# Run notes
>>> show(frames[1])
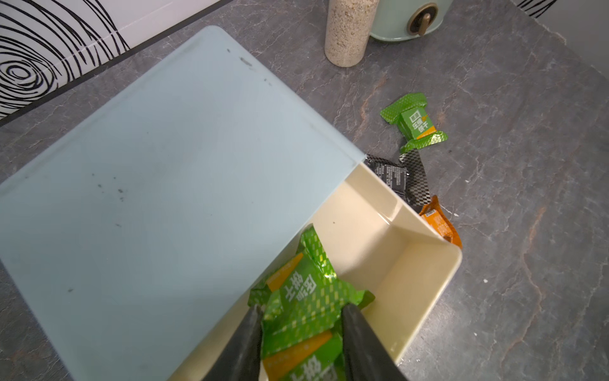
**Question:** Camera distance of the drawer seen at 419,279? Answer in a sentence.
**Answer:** From the look of it, the drawer seen at 419,279 is 5.1 inches from the camera.

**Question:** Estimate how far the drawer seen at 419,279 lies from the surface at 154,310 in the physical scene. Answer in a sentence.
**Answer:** The Euclidean distance from the surface at 154,310 to the drawer seen at 419,279 measures 5.6 inches.

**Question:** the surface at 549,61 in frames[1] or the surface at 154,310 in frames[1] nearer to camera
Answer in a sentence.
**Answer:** The surface at 549,61 in frames[1] and the surface at 154,310 in frames[1] differ in depth, and the closer of them is the surface at 154,310 in frames[1].

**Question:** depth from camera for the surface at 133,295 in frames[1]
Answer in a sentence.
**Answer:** The z-distance from the camera to the surface at 133,295 in frames[1] is 3.9 inches.

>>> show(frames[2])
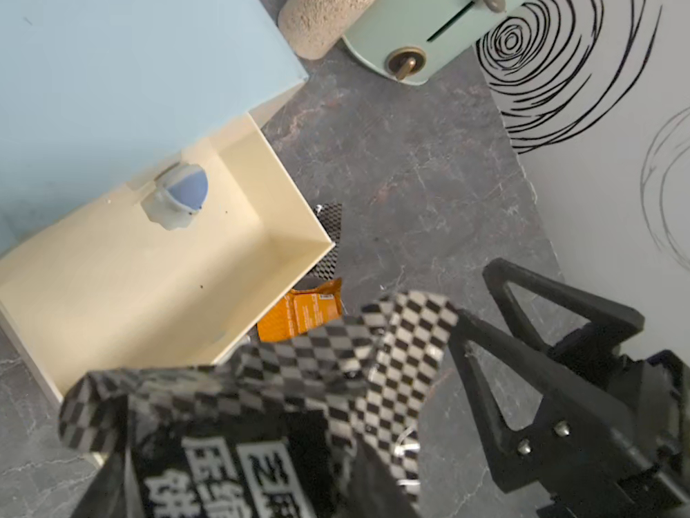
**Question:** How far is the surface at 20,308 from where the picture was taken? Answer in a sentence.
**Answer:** The surface at 20,308 lies at roughly 8.2 inches from the camera.

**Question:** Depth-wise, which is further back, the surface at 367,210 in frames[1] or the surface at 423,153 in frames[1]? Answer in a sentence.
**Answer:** Of the surface at 367,210 in frames[1] and the surface at 423,153 in frames[1], the camera is farther from the surface at 423,153 in frames[1].

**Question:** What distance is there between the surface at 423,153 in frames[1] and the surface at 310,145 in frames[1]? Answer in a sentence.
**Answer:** Taking depth into account, the surface at 423,153 in frames[1] and the surface at 310,145 in frames[1] are 9.7 inches apart.

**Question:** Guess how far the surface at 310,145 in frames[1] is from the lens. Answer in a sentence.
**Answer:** The distance between the lens and the surface at 310,145 in frames[1] is 4.7 inches.

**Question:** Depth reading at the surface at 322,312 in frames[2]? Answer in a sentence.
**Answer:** The estimated depth of the surface at 322,312 in frames[2] from the camera is 15.1 inches.

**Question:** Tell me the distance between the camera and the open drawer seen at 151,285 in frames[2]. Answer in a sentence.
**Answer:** The range from the camera to the open drawer seen at 151,285 in frames[2] is 10.2 inches.

